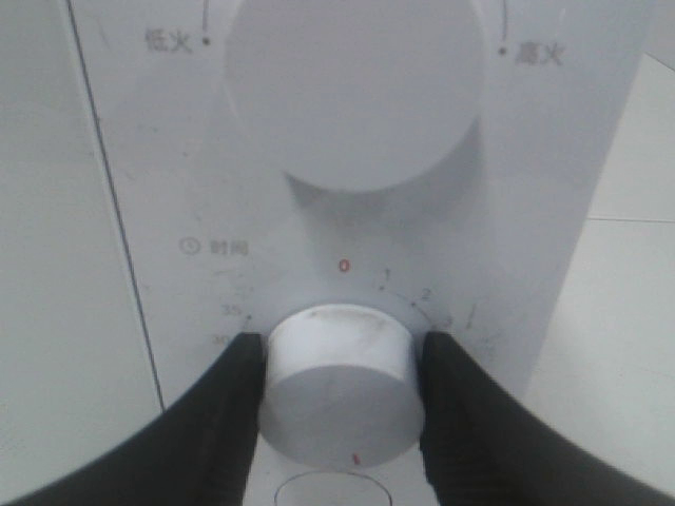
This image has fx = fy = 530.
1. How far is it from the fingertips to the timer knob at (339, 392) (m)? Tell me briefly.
0.012 metres, roughly.
